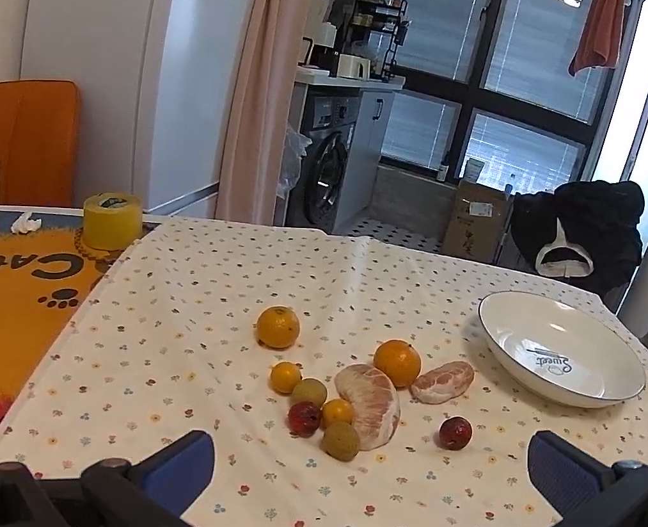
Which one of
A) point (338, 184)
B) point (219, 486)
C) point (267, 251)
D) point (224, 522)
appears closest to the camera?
point (224, 522)

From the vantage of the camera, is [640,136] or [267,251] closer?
[267,251]

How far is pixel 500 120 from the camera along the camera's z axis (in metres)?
2.77

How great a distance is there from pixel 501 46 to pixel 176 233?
270.0 cm

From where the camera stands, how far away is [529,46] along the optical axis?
2.53 metres

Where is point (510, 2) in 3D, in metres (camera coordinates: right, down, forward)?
(1.088, -1.662, 2.478)

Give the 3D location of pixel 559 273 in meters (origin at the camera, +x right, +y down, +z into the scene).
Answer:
(0.704, 0.018, 1.312)

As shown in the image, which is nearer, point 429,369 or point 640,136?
point 429,369

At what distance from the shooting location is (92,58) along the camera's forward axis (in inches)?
38.61

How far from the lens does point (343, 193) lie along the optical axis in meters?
2.51

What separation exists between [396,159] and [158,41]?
2.32m

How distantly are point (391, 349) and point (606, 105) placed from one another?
108.40 inches

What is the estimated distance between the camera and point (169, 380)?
0.36 m

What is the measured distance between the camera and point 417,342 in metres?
0.48

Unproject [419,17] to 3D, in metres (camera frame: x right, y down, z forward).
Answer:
(0.569, -1.610, 2.756)

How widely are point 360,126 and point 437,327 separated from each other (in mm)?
2058

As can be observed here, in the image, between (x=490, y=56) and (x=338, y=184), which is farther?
(x=490, y=56)

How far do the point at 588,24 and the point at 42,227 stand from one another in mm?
2430

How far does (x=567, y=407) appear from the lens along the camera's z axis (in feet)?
1.35

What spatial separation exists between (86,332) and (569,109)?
2.94 metres

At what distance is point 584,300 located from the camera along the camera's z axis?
68.7 cm

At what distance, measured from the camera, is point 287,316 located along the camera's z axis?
0.43 meters

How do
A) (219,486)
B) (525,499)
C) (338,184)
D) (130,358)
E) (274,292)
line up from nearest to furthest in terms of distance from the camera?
(219,486)
(525,499)
(130,358)
(274,292)
(338,184)
